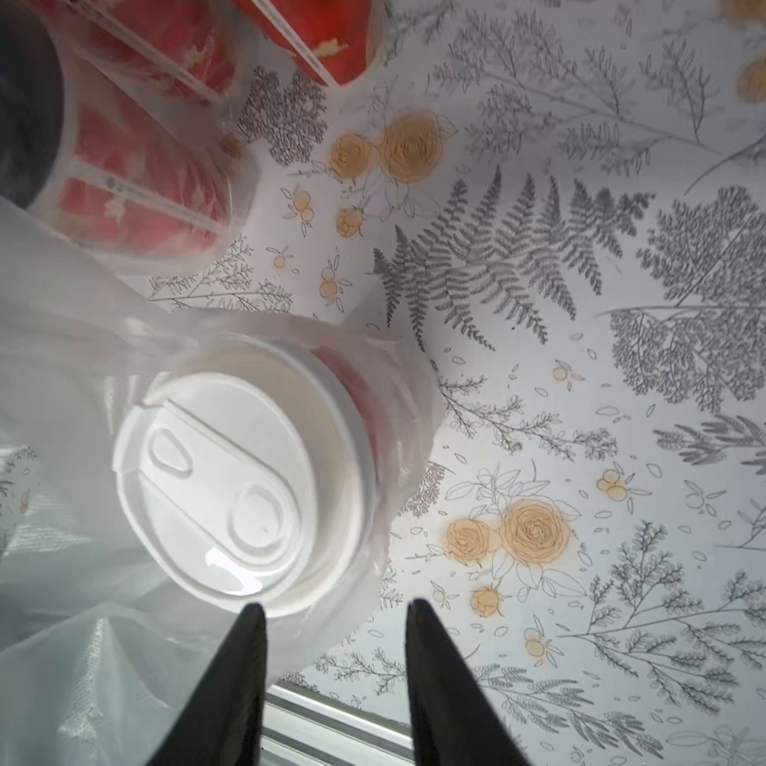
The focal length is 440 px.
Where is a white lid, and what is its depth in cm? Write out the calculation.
Location: (213, 465)
Endpoints: (152, 391), (290, 584)
Size in the image = sqrt((290 - 152)**2 + (584 - 391)**2) = 237 px
Actual size ~ 6.8 cm
Distance from the camera = focal length * actual size / size in the image = 440 * 6.8 / 237 = 12.6 cm
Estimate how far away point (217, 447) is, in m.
0.131
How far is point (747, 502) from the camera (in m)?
0.237
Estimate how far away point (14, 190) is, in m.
0.167
